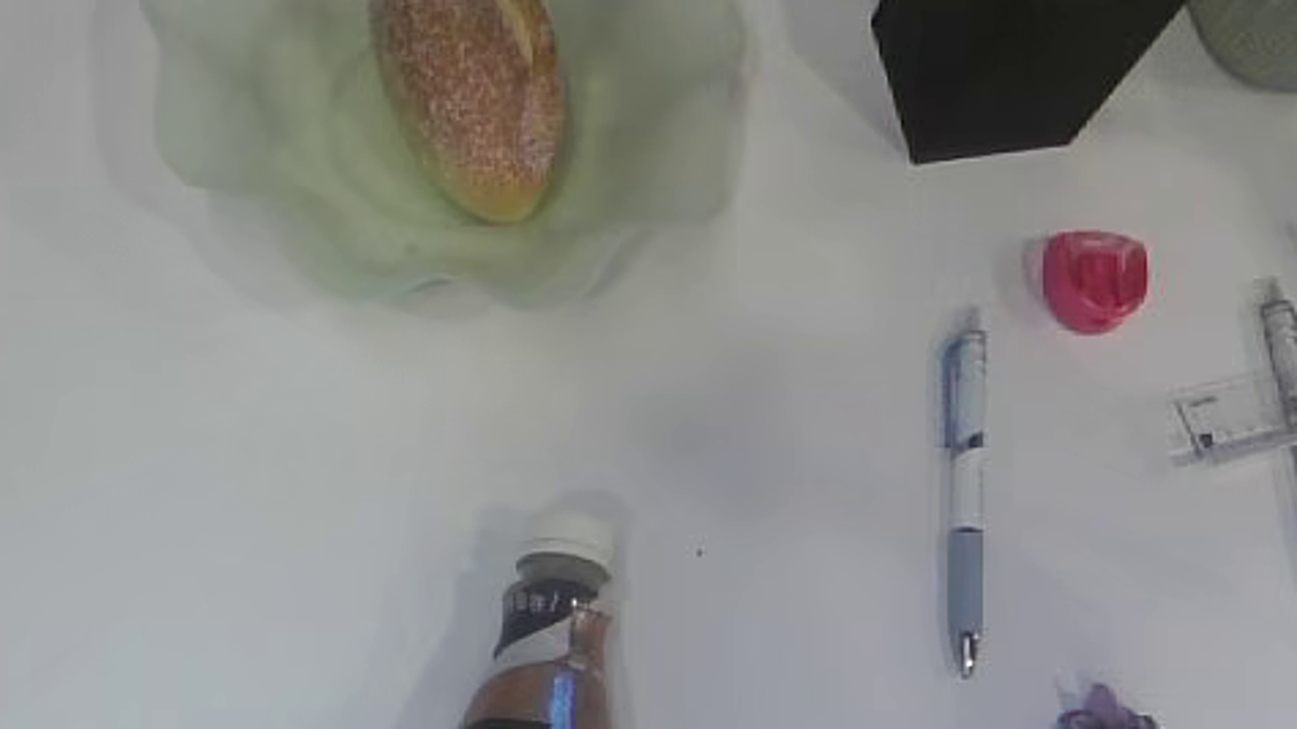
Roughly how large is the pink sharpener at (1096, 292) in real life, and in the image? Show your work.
True span ≈ 3.9 cm
Opposite edges: (1096, 233), (1096, 331)
Span in the image = 331 - 233 = 98 px
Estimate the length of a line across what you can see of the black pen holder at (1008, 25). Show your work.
True span ≈ 10.8 cm
Opposite edges: (880, 43), (1150, 43)
Span in the image = 1150 - 880 = 270 px
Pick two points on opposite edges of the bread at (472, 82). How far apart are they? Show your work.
True span ≈ 6.3 cm
Opposite edges: (388, 96), (558, 69)
Span in the image = √((558 - 388)² + (96 - 69)²) = 172 px
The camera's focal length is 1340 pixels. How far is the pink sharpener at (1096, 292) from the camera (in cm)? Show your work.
Depth = focal length × true span / span in the image = 1340 × 3.9 / 98 = 53.3 cm
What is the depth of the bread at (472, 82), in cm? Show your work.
Depth = focal length × true span / span in the image = 1340 × 6.3 / 172 = 49.1 cm
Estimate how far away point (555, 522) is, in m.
0.462
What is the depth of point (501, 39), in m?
0.484
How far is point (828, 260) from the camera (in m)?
0.542
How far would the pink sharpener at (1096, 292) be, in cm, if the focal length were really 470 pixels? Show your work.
Depth = focal length × true span / span in the image = 470 × 3.9 / 98 = 18.7 cm
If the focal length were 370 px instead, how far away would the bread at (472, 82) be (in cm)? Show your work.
Depth = focal length × true span / span in the image = 370 × 6.3 / 172 = 13.6 cm
